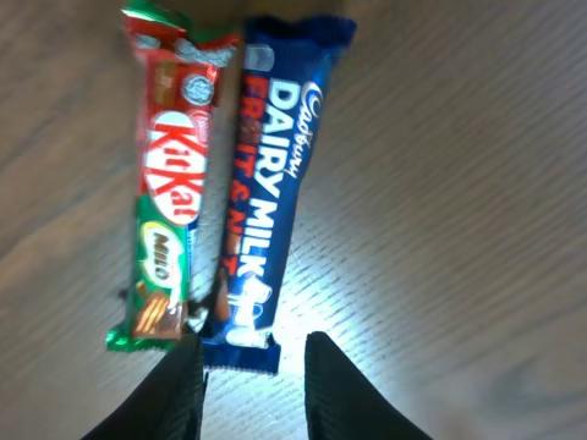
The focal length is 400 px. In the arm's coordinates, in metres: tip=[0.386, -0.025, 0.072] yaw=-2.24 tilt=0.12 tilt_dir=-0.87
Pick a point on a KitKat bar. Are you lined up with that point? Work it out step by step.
KitKat bar: at (184, 55)
Going straight down, the gripper lands at: (246, 260)
Error right in the picture ≈ -0.021 m
Error up in the picture ≈ 0.073 m
Picture right, in the arm's axes = (cos(yaw), sin(yaw)) = (cos(-2.24), sin(-2.24)) = (-0.620, -0.784)
Picture up, in the arm's axes = (-sin(yaw), cos(yaw)) = (0.784, -0.620)
Move = error right × picture right + error up × picture up = -0.021 × (-0.620, -0.784) + 0.073 × (0.784, -0.620) = (0.070, -0.029) m
Target = tip + move = (0.386, -0.025) + (0.070, -0.029) = (0.456, -0.054) m
Length of the move = √(0.070² + (-0.029)²) = 0.076 m
Lined up (within 0.02 m)? 0.076 ≥ 0.02, so no
